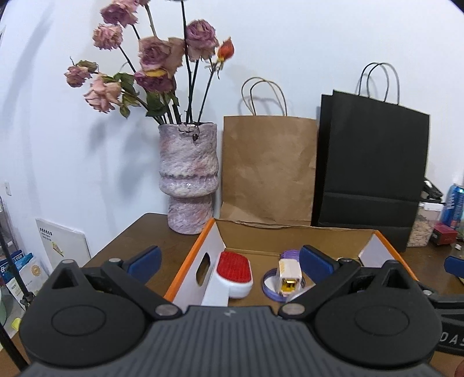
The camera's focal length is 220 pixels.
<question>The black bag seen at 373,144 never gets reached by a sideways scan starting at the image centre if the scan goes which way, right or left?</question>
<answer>Left</answer>
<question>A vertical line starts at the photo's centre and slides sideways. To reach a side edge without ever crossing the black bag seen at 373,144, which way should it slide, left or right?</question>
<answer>Left</answer>
